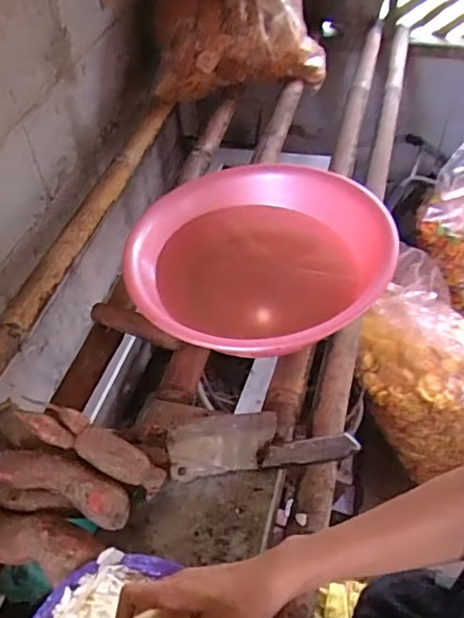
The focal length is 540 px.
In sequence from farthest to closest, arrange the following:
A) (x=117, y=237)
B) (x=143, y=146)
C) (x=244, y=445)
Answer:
(x=117, y=237) → (x=143, y=146) → (x=244, y=445)

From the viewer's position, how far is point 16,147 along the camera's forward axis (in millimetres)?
1022

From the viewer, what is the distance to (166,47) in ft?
4.196

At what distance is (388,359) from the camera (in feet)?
4.767

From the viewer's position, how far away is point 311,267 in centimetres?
100.5

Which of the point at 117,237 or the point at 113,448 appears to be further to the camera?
the point at 117,237

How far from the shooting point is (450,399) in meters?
1.369

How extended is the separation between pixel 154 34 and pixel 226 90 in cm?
26.9

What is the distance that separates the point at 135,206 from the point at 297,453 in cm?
111.0

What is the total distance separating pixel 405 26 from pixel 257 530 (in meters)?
1.603

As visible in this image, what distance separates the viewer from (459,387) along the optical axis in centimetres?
137.6

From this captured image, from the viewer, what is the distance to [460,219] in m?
1.564

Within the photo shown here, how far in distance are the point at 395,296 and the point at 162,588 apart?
104.4 centimetres

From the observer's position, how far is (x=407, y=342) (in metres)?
1.388

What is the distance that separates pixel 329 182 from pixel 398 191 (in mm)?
887

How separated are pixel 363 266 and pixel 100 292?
0.796m

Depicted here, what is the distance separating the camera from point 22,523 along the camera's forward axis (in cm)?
62.7

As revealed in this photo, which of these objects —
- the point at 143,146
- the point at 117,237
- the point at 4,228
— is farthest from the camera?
the point at 117,237

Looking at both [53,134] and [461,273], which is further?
[461,273]

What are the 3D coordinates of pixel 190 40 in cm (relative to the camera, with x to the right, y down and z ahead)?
(-9.5, -61.9, 125.6)

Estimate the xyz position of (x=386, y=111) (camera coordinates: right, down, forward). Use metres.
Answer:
(0.378, -0.485, 1.337)

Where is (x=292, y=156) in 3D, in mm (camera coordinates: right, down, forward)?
(172, -434, 1550)

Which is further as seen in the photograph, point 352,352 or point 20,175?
point 20,175
